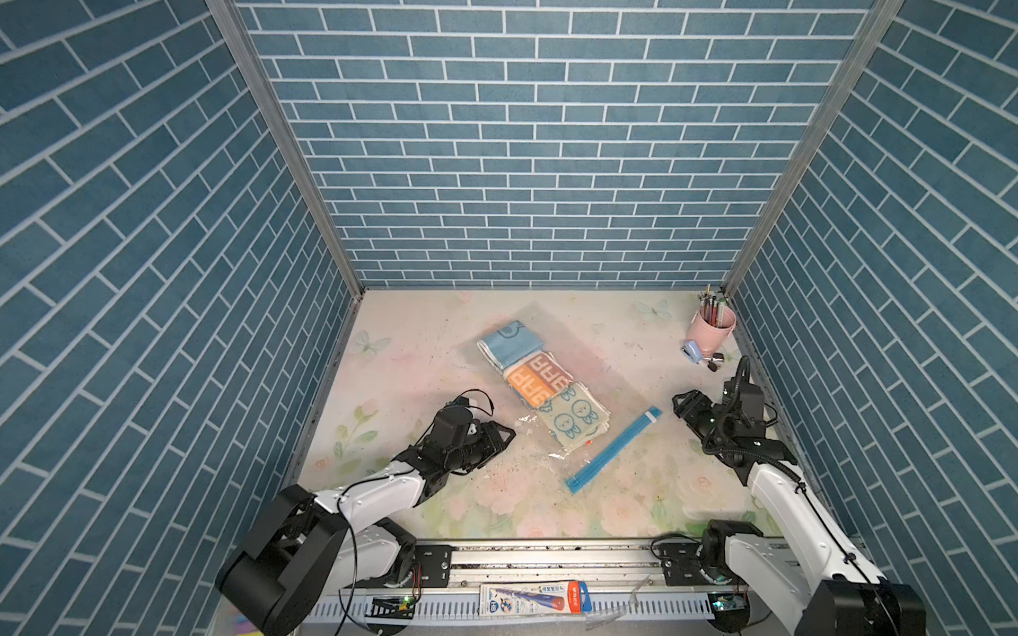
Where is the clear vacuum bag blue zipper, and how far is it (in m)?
(580, 409), 0.947 m
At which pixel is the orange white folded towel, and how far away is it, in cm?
(536, 381), 97.6 cm
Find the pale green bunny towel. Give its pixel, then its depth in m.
(574, 417), 0.935 m
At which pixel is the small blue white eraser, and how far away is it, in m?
(691, 349), 1.052 m
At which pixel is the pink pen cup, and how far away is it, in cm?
(710, 328), 100.8 cm
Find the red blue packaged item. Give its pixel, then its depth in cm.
(551, 597), 70.7 cm
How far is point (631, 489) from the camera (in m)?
0.85
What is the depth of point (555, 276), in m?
1.24
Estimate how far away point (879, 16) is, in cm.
71.5
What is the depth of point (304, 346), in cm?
98.8
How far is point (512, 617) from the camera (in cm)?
70.4
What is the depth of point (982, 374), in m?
0.57
